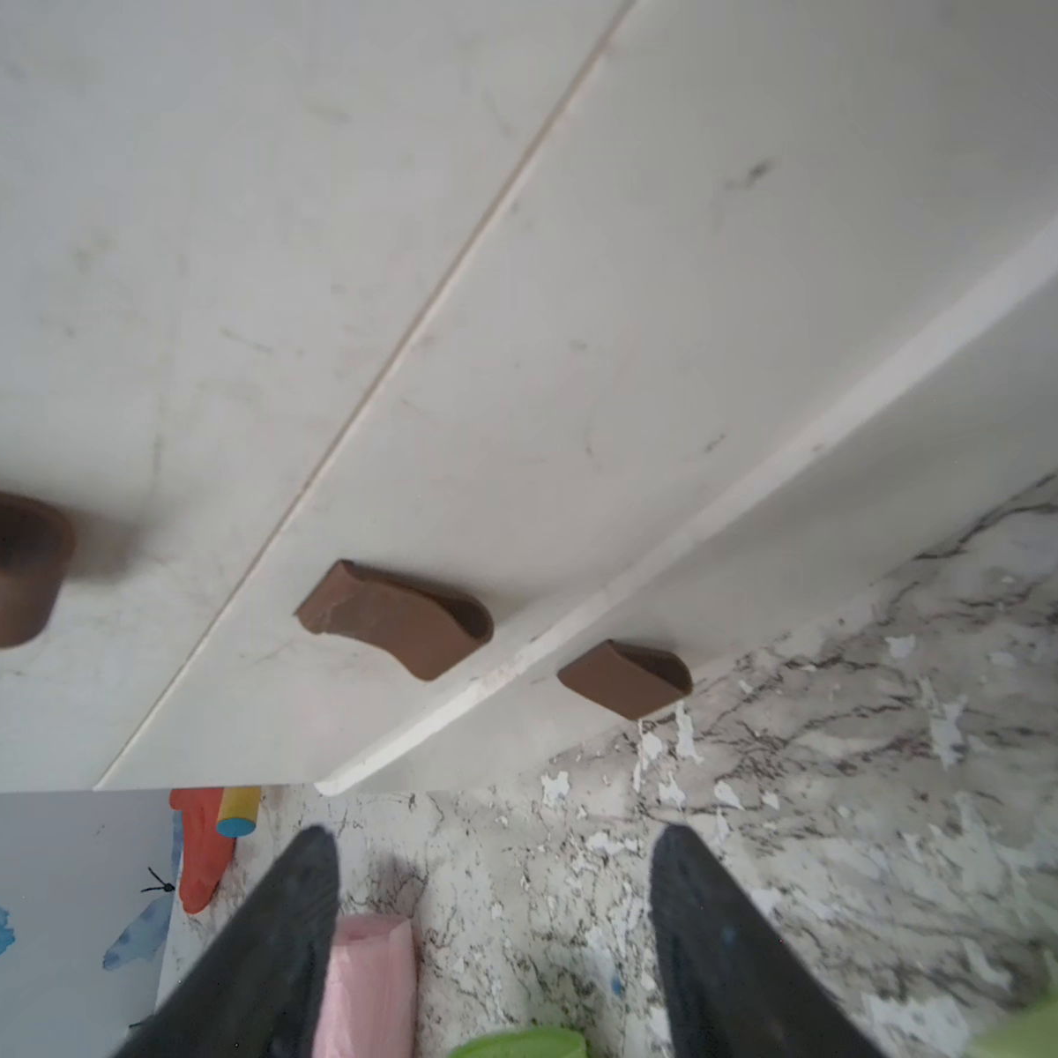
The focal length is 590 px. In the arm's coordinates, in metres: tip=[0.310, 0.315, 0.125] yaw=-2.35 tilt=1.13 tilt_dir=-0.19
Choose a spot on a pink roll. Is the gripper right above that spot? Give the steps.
Pink roll: at (362, 1011)
Spot straight below the gripper: (805, 833)
Offset right in the image: about -0.179 m
Offset up in the image: about -0.071 m
Image right, in the arm's axes = (cos(yaw), sin(yaw)) = (cos(-2.35), sin(-2.35)) = (-0.703, -0.711)
Image up, in the arm's axes = (-sin(yaw), cos(yaw)) = (0.711, -0.703)
Move = offset right * image right + offset up * image up = -0.179 * (-0.703, -0.711) + (-0.071) * (0.711, -0.703) = (0.075, 0.177) m
New position = tip + move = (0.310, 0.315) + (0.075, 0.177) = (0.385, 0.492) m
Distance to move = sqrt(0.075^2 + 0.177^2) = 0.192 m
Lined up (within 0.02 m)? 0.192 >= 0.02, so no
